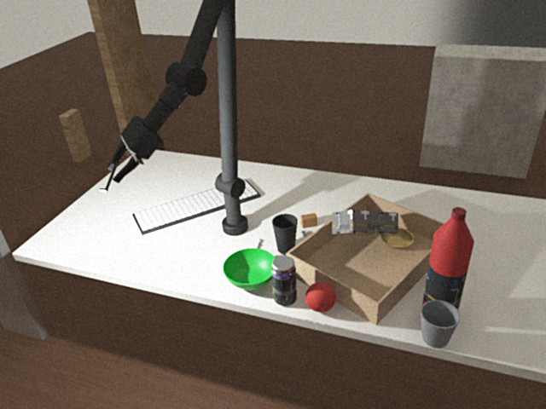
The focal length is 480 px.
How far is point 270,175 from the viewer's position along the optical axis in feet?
6.02

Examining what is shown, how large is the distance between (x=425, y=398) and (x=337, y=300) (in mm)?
724

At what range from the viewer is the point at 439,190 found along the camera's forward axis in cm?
168.8

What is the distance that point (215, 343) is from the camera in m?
1.95

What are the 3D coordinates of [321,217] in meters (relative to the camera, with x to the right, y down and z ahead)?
(0.160, 0.044, 1.590)

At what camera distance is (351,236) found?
1.49 meters

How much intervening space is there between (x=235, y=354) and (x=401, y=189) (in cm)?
91.2

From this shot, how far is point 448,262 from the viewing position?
1.08 metres

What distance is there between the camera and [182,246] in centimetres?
150.1

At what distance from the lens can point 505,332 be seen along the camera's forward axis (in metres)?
1.16

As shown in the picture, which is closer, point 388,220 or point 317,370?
point 388,220

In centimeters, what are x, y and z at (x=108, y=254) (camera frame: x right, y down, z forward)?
(-51.2, 15.6, 148.9)

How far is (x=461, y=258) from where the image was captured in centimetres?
107.5

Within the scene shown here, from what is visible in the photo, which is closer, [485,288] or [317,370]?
[485,288]

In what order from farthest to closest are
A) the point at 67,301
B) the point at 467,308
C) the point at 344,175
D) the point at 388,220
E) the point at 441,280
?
1. the point at 67,301
2. the point at 344,175
3. the point at 388,220
4. the point at 467,308
5. the point at 441,280

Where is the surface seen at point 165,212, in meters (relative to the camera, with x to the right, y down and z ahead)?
(-0.367, 0.028, 1.637)

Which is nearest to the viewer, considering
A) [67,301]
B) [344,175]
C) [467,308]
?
[467,308]

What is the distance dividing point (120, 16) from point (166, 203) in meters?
0.85

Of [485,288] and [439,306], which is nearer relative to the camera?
[439,306]

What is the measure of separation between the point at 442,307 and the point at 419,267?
0.16 metres

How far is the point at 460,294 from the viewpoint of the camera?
45.25 inches

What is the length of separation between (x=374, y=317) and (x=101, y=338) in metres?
1.31

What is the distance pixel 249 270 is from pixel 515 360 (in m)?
0.71
